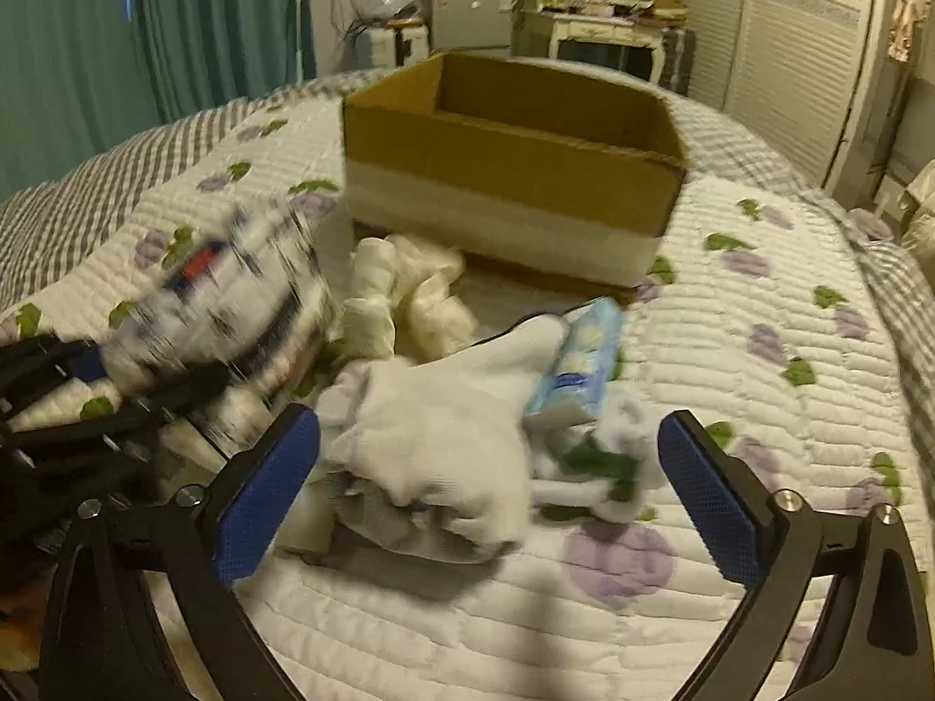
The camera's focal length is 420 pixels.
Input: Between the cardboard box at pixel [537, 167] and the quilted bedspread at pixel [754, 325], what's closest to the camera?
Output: the cardboard box
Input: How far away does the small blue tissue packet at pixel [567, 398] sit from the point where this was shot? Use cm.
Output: 17.2 centimeters
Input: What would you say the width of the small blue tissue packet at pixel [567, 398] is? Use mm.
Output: 27 millimeters
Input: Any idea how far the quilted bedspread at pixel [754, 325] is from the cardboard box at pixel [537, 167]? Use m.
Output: 0.193 meters
